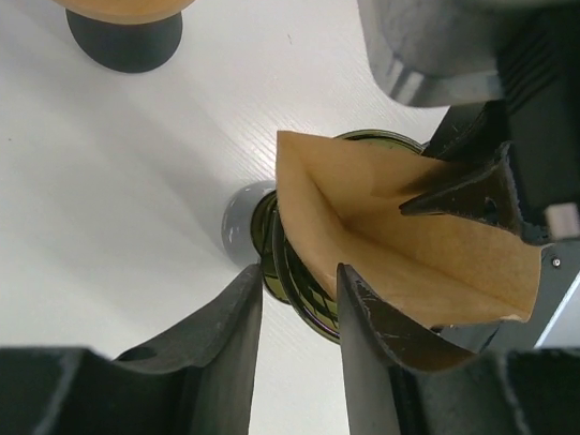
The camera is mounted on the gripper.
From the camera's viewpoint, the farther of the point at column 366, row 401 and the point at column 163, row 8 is the point at column 163, row 8.
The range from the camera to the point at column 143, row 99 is 362 millimeters.
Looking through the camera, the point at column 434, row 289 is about 184 millimeters away.
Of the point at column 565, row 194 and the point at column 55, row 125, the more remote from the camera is the point at column 55, row 125.
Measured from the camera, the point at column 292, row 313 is 400 millimeters away.
